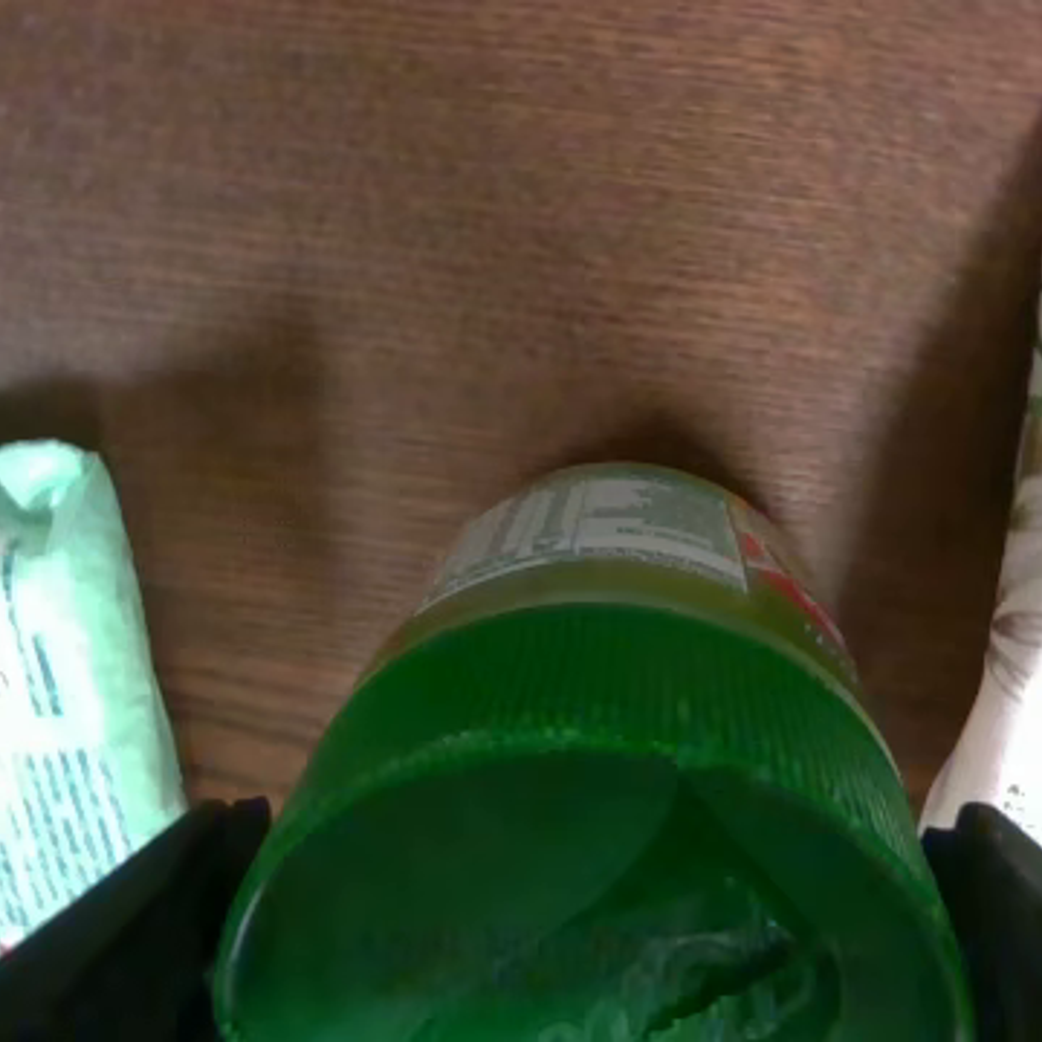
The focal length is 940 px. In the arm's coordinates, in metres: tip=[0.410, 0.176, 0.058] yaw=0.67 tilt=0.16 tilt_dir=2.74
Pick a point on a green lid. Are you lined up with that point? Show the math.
Green lid: at (594, 843)
Spot straight below the gripper: (574, 863)
Offset right in the image ≈ 0.003 m
Offset up in the image ≈ 0.015 m
Image right, in the arm's axes = (cos(yaw), sin(yaw)) = (cos(0.67), sin(0.67)) = (0.784, 0.621)
Image up, in the arm's axes = (-sin(yaw), cos(yaw)) = (-0.621, 0.784)
Move = offset right · image right + offset up · image up = 0.003 · (0.784, 0.621) + 0.015 · (-0.621, 0.784) = (-0.007, 0.014) m
New position = tip + move = (0.410, 0.176) + (-0.007, 0.014) = (0.403, 0.190) m
Length of the move = √((-0.007)² + 0.014²) = 0.016 m
Lined up (within 0.02 m)? 0.016 < 0.02, so yes
